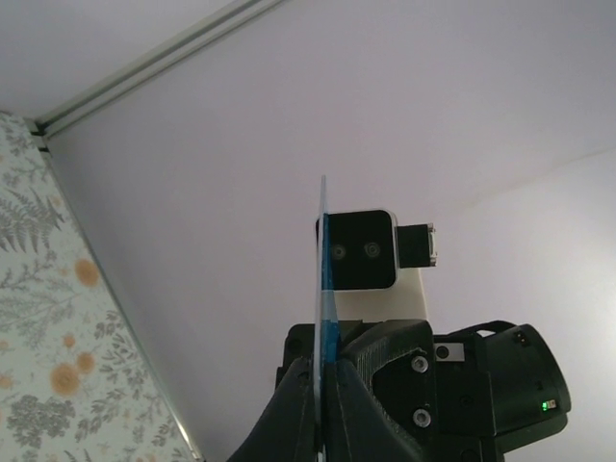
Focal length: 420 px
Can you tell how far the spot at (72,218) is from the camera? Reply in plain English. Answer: Approximately 26.8 inches.
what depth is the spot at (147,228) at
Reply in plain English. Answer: Estimated at 28.9 inches.
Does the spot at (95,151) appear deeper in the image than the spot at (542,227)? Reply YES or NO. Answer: YES
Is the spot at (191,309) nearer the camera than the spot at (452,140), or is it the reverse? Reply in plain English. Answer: That would be the spot at (452,140).
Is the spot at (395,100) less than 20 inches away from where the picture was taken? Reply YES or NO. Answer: NO
